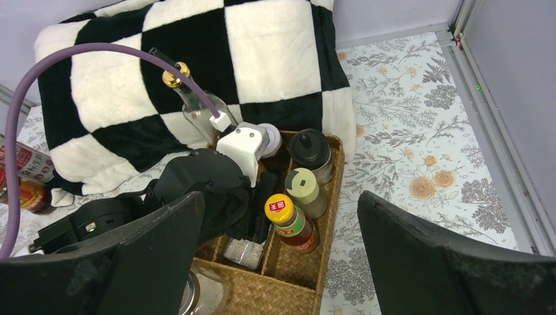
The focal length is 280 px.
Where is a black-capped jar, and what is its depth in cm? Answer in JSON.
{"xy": [309, 146], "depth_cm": 43.0}
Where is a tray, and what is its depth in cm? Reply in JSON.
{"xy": [271, 298], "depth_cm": 45.9}
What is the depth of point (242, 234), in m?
0.378
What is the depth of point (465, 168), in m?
0.481
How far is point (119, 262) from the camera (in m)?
0.073
